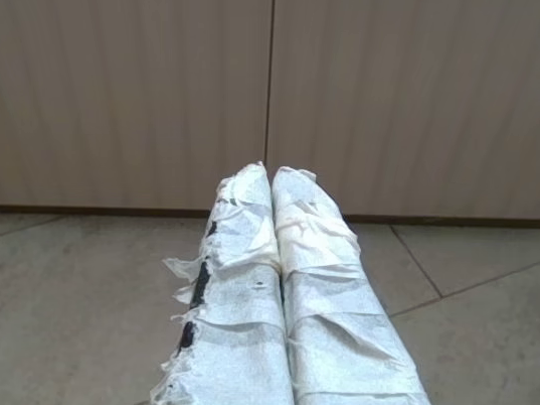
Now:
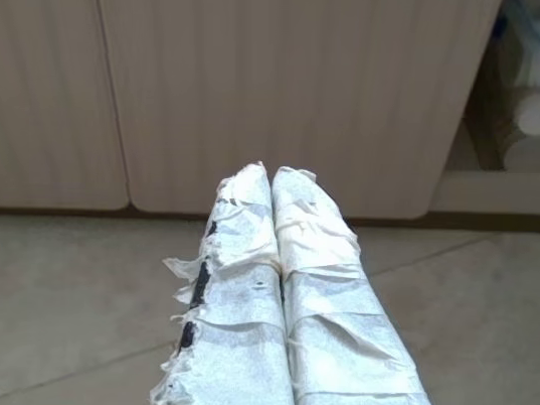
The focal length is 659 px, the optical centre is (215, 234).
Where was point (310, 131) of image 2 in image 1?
[460, 132]
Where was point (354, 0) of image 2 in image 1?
[533, 1]
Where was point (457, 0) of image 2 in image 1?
out of view
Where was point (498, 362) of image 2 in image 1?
out of view
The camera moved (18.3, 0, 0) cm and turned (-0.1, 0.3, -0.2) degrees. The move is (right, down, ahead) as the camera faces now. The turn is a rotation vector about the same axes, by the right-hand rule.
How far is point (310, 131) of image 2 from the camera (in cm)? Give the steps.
In image 1: (460, 132)
Lens distortion: small
Corrected for the turn = (460, 132) rotated by (0.1, -0.3, 0.2) degrees = (457, 132)
Shift in x = 457 - 310 = 147 px
Pixels from centre = 457 - 215 = 242 px
Depth = (focal length × move right - pixels from centre × move ahead) / shift = (659 × 18.3 - 242 × 0) / 147 = (12059.7 - 0) / 147 = 12059.7 / 147 = 82.0 cm
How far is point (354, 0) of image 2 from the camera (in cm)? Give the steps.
In image 1: (533, 1)
Lens distortion: small
Corrected for the turn = (533, 1) rotated by (0.1, -0.3, 0.2) degrees = (530, 1)
Shift in x = 530 - 354 = 176 px
Pixels from centre = 530 - 215 = 315 px
Depth = (focal length × move right - pixels from centre × move ahead) / shift = (659 × 18.3 - 315 × 0) / 176 = (12059.7 - 0) / 176 = 12059.7 / 176 = 68.5 cm
